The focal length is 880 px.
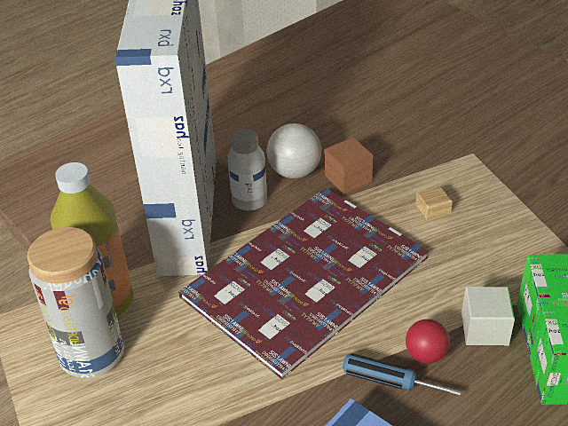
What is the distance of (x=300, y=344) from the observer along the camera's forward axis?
2.870 feet

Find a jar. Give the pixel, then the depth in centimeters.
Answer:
(75, 301), 78.7 centimeters

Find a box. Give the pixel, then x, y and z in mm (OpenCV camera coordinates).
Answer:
(169, 129), at (-108, -79, 828)

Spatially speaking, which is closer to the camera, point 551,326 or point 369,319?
point 551,326

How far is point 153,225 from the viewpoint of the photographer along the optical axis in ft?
3.00

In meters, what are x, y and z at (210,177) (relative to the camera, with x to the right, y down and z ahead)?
(-0.086, -0.041, 1.031)

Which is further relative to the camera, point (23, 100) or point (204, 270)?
point (23, 100)

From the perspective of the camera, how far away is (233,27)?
233.3 centimetres

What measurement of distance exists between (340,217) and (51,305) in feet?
1.18

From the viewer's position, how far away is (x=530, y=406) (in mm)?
825

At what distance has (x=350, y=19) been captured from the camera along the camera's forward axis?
4.445 feet

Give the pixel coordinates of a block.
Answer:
(433, 202)

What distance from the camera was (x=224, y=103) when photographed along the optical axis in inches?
47.35

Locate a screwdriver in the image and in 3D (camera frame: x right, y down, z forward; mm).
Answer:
(385, 373), at (97, 153, 836)

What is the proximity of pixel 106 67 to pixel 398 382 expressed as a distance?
2200 mm

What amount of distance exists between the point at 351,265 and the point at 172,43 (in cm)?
31.7

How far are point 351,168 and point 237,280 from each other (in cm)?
20.3

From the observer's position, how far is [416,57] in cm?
127.0

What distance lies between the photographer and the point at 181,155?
85.0 cm

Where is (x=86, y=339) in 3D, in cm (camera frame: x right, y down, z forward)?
(-18.5, 11.9, 82.4)

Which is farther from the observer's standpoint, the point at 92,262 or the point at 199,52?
the point at 199,52
